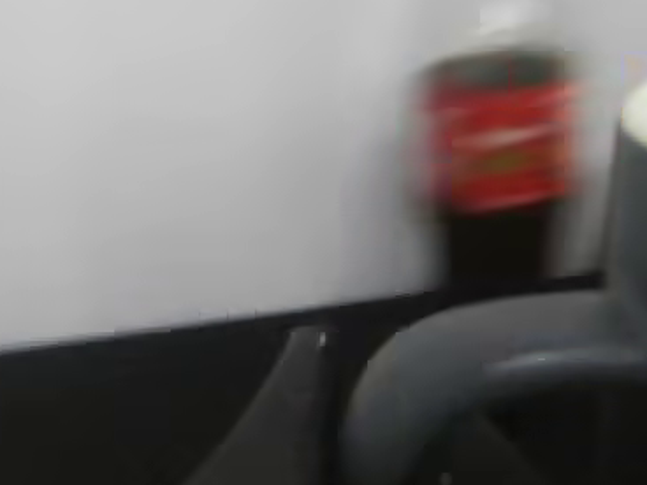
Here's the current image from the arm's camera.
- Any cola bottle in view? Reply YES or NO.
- YES
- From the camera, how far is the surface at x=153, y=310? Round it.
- The camera's distance to the surface at x=153, y=310 comes out to 0.46m.
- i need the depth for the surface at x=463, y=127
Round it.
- The depth of the surface at x=463, y=127 is 0.30m.
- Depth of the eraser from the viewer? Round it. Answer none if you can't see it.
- none
